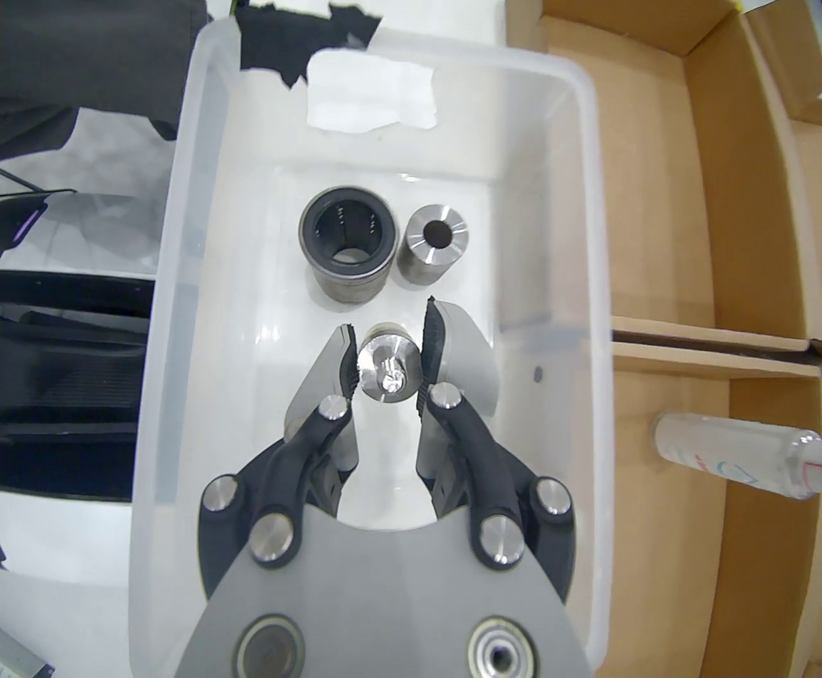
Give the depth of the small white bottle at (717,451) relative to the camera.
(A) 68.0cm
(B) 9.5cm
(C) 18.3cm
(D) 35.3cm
C
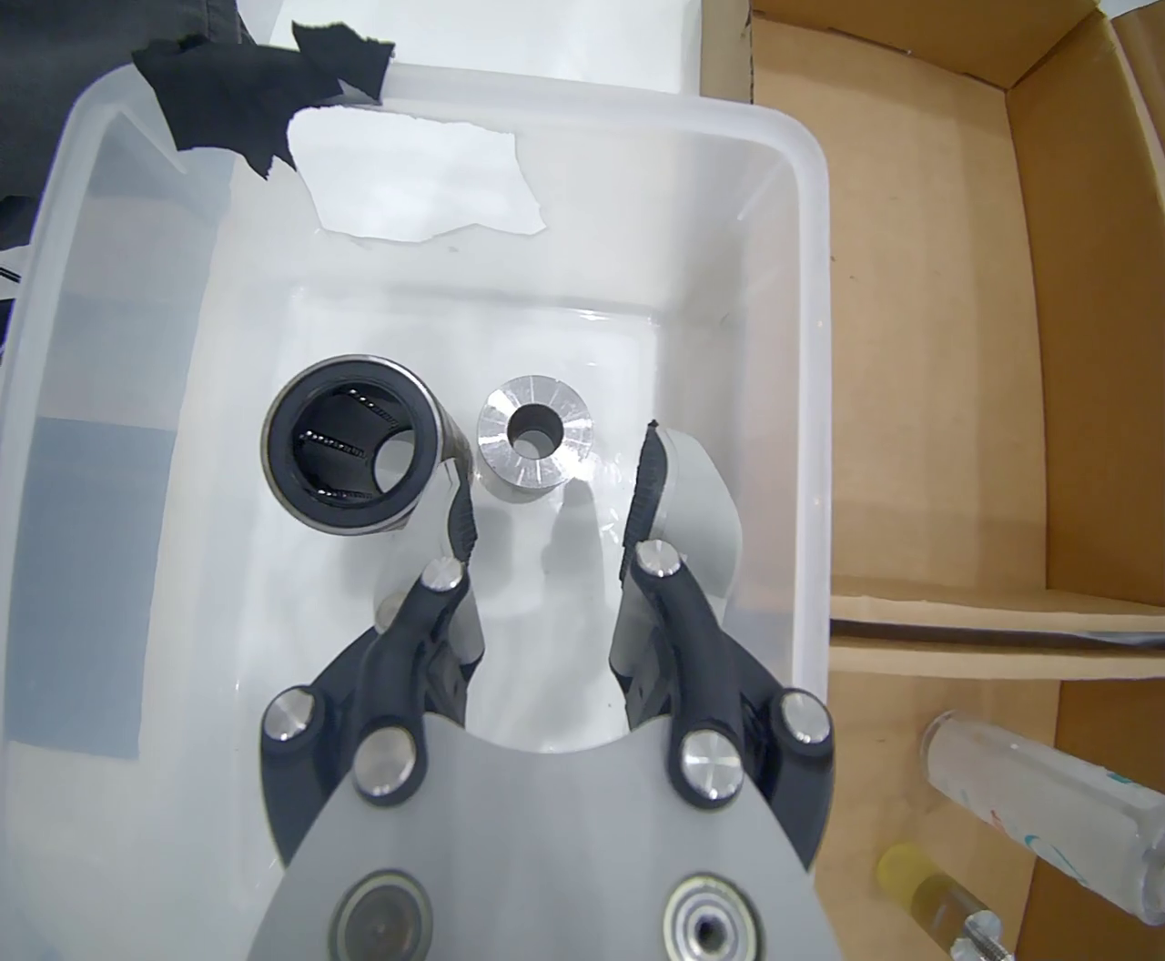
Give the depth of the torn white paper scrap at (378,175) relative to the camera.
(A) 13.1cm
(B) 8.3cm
A
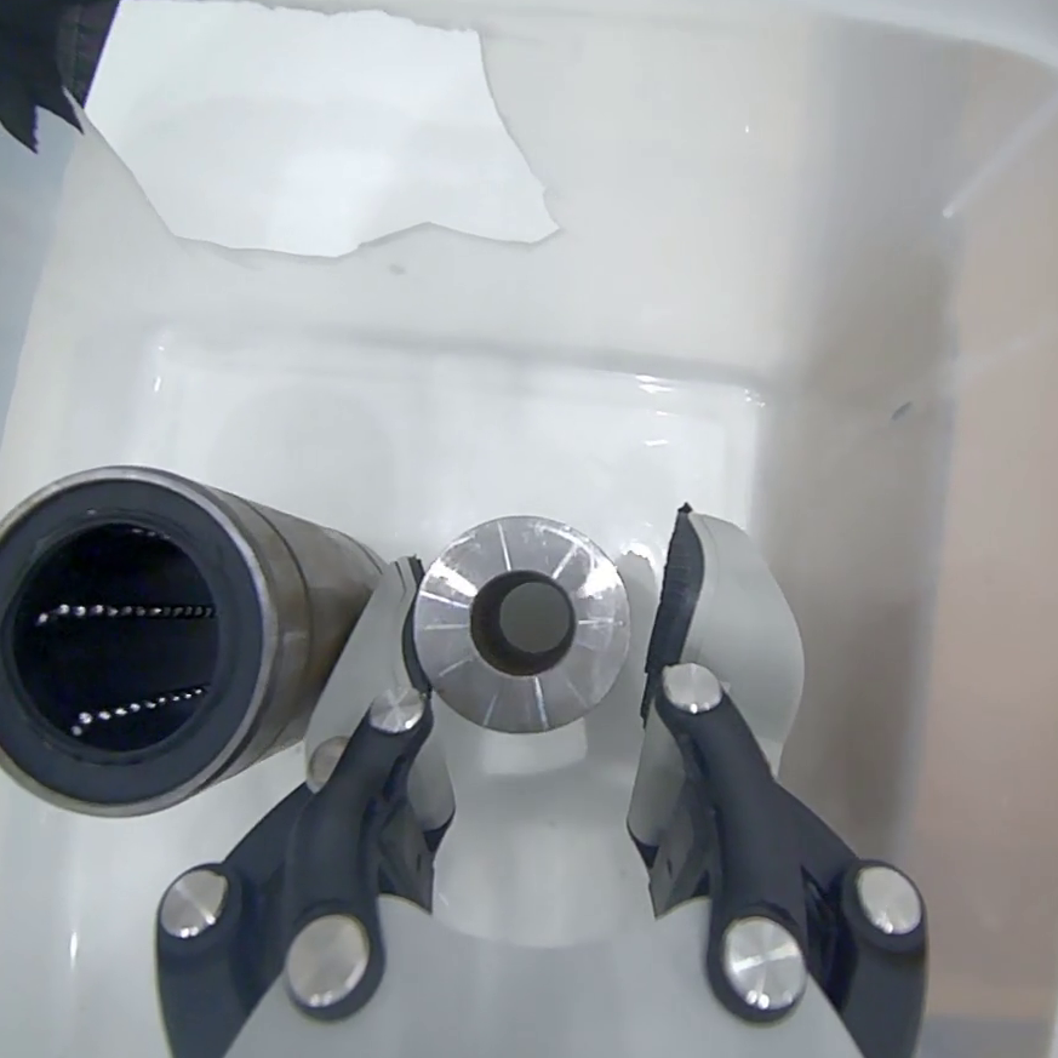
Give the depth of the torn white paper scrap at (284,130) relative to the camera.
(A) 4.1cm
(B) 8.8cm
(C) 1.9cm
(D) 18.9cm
B
